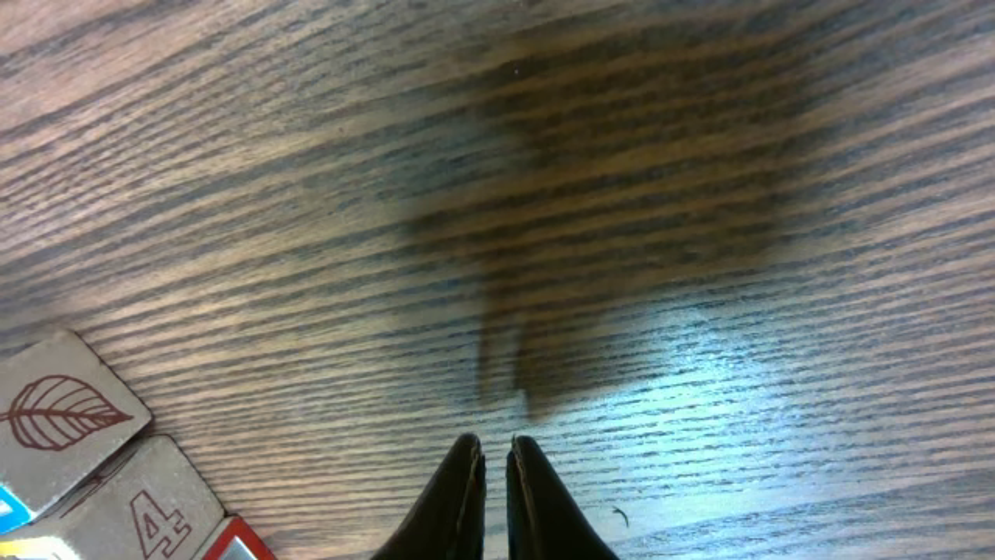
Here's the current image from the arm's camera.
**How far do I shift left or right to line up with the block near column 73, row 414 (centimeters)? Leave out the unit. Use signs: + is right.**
-9.6

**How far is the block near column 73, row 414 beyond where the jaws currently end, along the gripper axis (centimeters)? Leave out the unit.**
1.8

